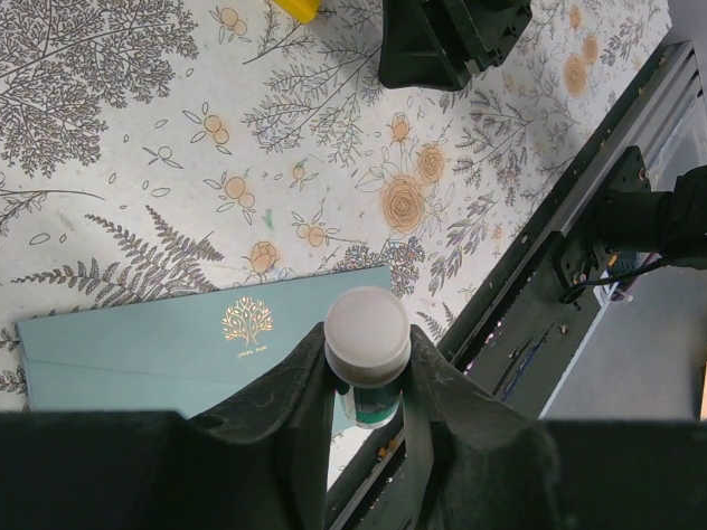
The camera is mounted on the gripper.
Input: Please check if the small white cap seen at (367,318)'s width goes beyond 4 cm.
A. Yes B. No
Output: B.
Input: Which one is more in the foreground, the small white cap seen at (367,318) or the envelope seen at (163,355)?
A. the envelope B. the small white cap
Output: B.
Input: Now find how far the envelope seen at (163,355) is from the small white cap seen at (367,318).
A. 34.3 cm B. 19.0 cm
Output: B.
